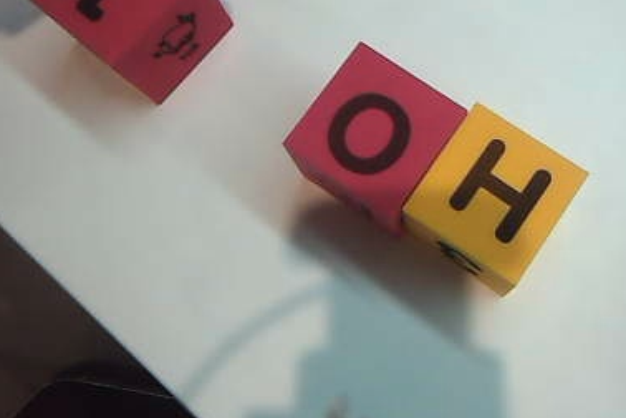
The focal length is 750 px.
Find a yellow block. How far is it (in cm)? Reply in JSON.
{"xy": [497, 189], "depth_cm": 27.2}
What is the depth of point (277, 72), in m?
0.341
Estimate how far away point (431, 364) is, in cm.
30.6
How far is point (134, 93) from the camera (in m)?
0.338
